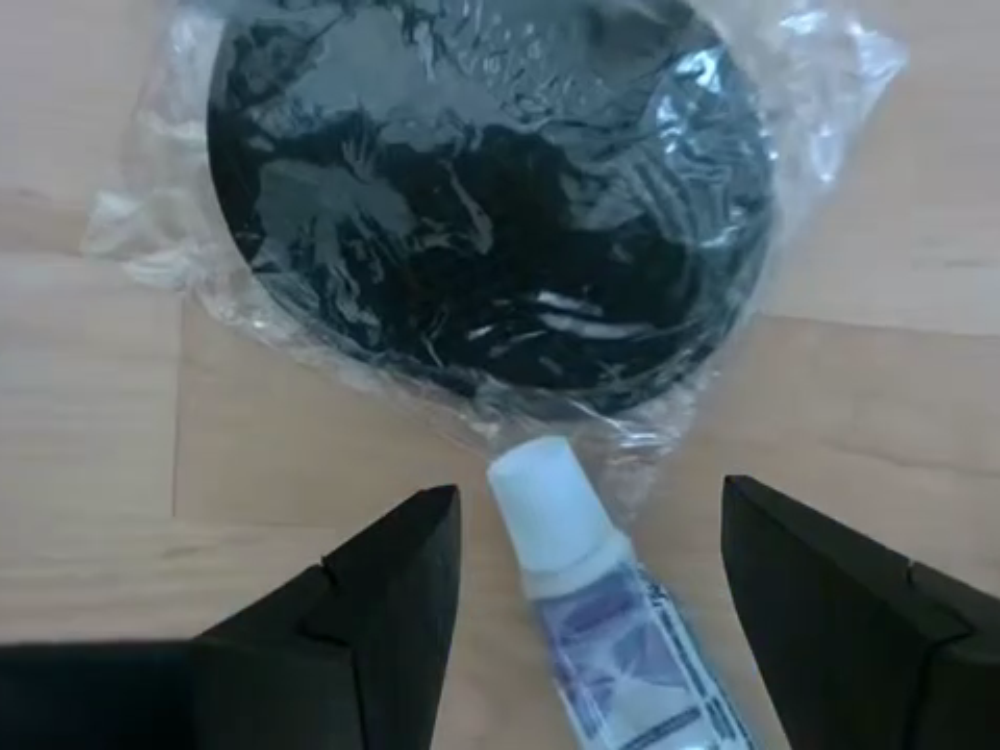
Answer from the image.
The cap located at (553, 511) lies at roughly 113 millimeters from the camera.
